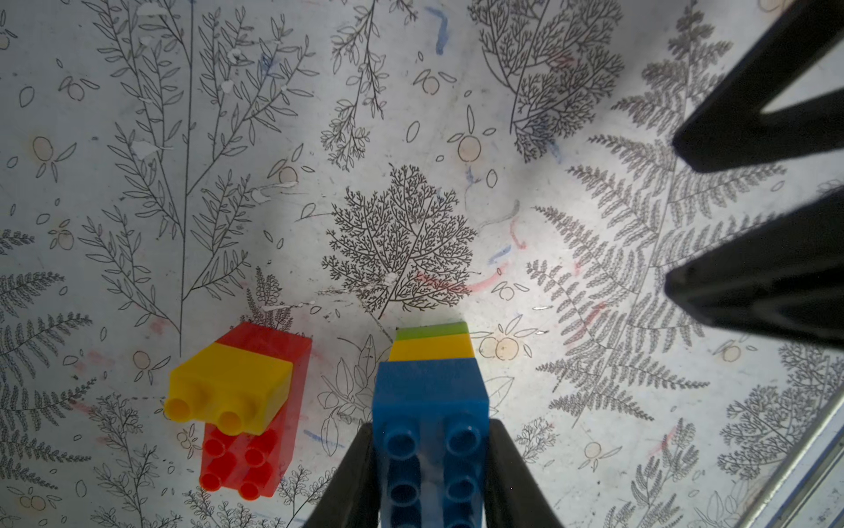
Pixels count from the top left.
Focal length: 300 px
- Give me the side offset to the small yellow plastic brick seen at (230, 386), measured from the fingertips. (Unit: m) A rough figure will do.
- Left by 0.06 meters.
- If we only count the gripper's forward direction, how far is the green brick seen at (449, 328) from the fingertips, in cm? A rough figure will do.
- 4 centimeters.
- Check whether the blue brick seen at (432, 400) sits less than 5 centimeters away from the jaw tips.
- Yes.
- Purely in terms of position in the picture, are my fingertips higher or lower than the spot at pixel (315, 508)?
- Higher.
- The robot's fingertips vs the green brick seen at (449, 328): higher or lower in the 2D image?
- Lower.
